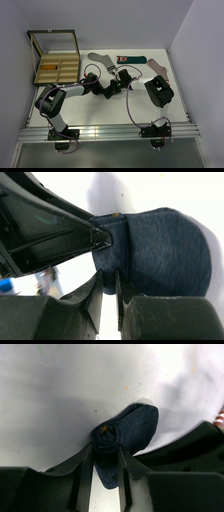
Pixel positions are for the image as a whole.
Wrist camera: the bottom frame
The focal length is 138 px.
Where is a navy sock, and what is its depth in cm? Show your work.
Pixel: (134, 426)
Edge pixels: (96, 470), (145, 403)
Size in the image = sqrt((145 - 96)^2 + (470 - 403)^2) = 83 px
True size: about 10.0 cm
Distance from the camera = focal length * true size / size in the image = 138 * 10.0 / 83 = 16.6 cm
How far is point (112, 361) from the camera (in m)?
0.125
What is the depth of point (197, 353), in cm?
20.2
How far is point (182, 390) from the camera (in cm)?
22.7
